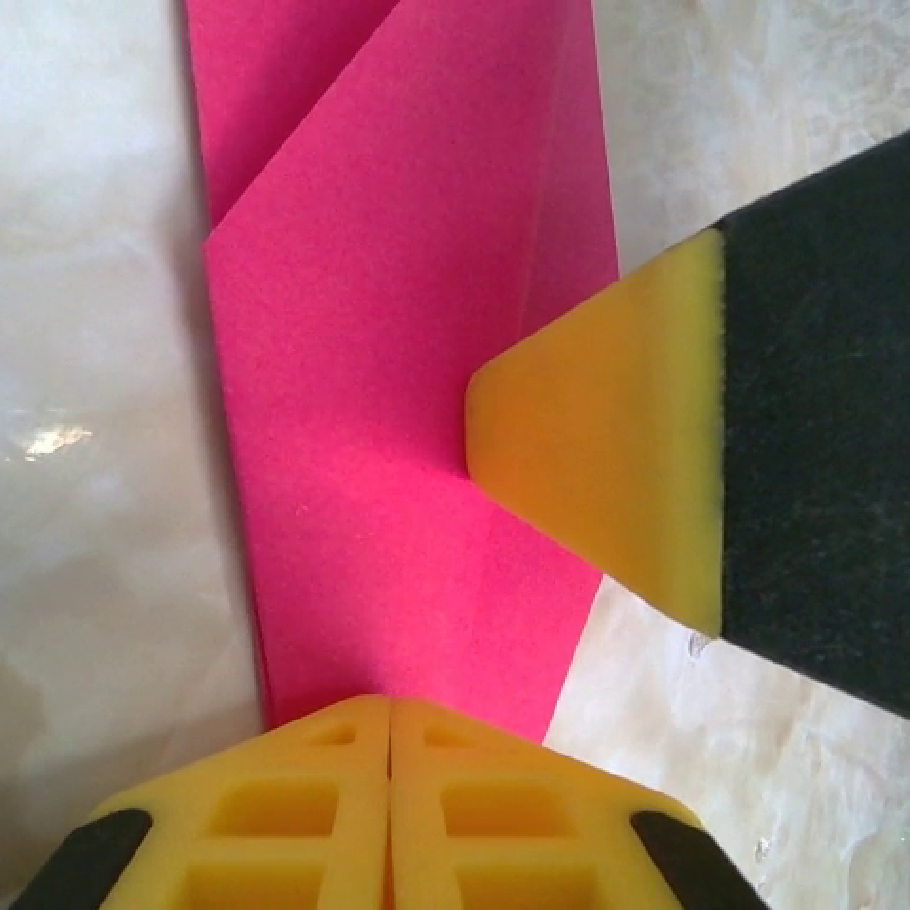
> vertical gripper-frame offset to the pink paper sheet at pixel (x=404, y=152)?
Up by 65mm.
